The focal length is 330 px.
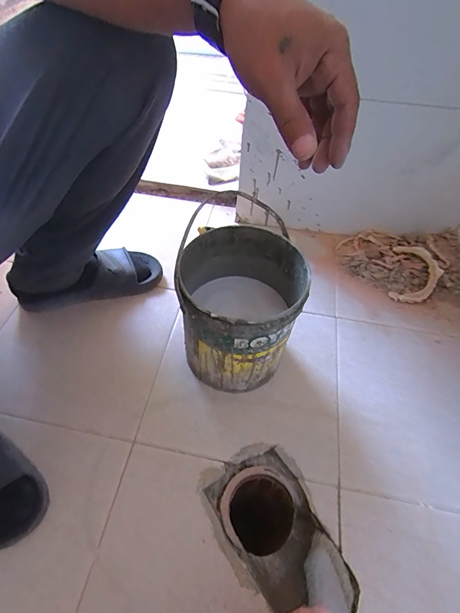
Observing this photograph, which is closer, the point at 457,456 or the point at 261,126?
the point at 457,456

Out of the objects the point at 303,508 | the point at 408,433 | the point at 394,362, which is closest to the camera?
the point at 303,508

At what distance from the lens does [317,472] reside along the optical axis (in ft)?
1.570

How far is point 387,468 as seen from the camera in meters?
0.489

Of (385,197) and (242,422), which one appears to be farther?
(385,197)

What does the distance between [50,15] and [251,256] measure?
360 mm

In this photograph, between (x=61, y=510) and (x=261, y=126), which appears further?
(x=261, y=126)

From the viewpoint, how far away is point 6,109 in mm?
336

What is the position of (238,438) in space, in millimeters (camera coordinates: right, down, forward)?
(12, 199, 498)

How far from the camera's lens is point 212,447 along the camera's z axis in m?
0.485

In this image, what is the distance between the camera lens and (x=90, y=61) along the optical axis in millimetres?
361

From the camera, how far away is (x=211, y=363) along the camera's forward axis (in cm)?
47.6

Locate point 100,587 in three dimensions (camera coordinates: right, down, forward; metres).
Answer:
(-0.155, 0.335, 0.384)

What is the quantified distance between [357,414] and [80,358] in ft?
1.541

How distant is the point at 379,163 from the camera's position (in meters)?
0.684

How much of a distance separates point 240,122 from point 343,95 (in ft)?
3.152

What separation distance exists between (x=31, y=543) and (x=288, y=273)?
0.489 metres

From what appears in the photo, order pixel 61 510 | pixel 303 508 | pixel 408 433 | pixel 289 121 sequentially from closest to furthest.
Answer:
1. pixel 289 121
2. pixel 61 510
3. pixel 303 508
4. pixel 408 433

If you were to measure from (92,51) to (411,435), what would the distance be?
2.146 ft

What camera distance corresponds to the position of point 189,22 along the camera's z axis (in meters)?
0.273

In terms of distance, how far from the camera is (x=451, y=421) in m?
0.544

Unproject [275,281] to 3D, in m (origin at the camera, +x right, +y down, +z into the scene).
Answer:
(0.073, -0.039, 0.545)

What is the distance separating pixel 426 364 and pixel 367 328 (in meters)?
0.116
